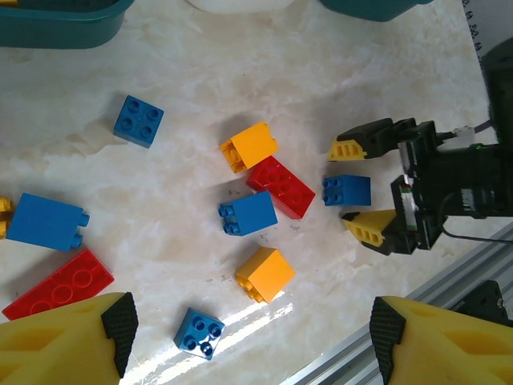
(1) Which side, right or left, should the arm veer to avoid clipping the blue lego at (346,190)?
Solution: Left
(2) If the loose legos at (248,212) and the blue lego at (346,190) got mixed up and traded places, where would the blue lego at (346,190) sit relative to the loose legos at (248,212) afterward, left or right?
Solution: Left
